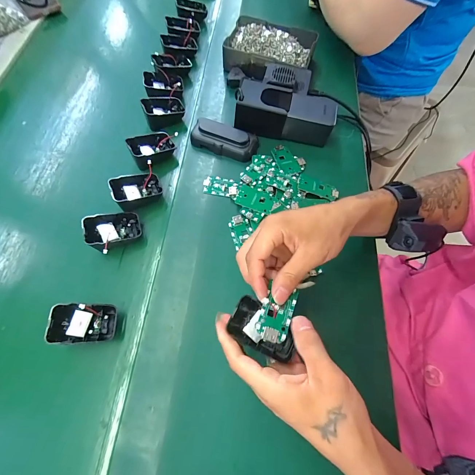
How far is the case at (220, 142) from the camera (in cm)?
43.0
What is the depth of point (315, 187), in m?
0.40
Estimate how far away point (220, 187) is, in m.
0.40
